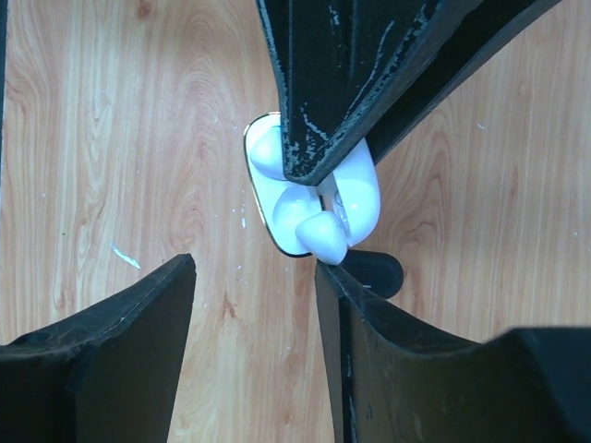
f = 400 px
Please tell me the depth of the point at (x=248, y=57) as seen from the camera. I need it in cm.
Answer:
Approx. 33.3 centimeters.
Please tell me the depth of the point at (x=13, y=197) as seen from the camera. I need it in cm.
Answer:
Approx. 32.4 centimeters.
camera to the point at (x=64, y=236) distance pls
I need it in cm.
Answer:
Approx. 32.8 centimeters.
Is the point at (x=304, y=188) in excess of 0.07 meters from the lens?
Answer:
Yep.
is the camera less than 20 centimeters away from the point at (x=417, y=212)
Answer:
Nope.
